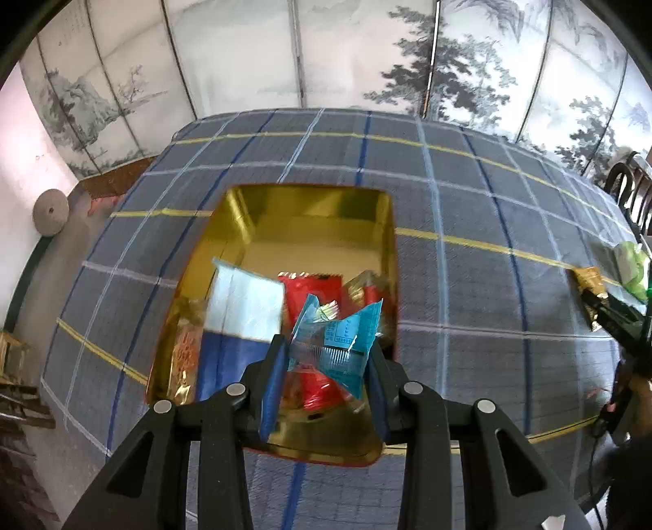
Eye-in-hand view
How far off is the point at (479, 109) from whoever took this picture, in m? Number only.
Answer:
0.694
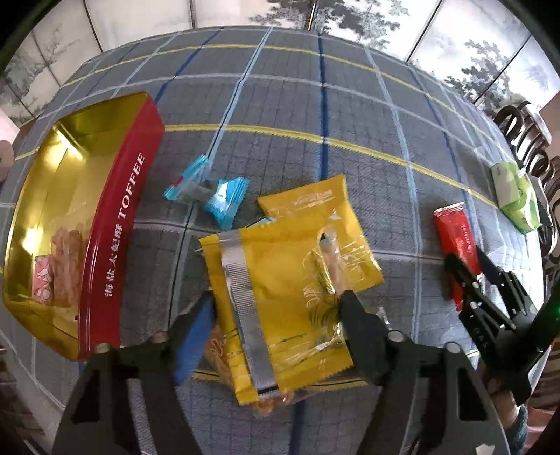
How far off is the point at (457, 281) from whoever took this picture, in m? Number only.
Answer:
0.154
